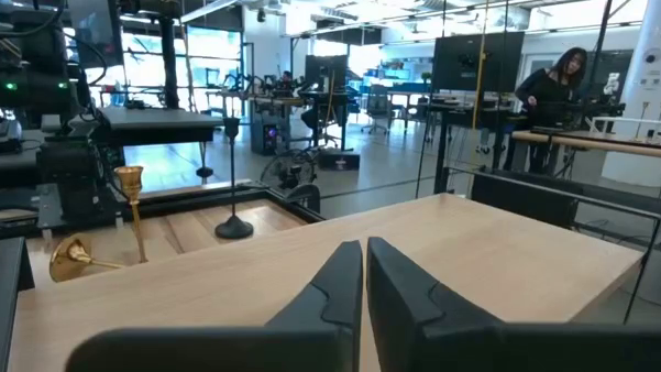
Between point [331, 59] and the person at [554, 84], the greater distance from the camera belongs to point [331, 59].
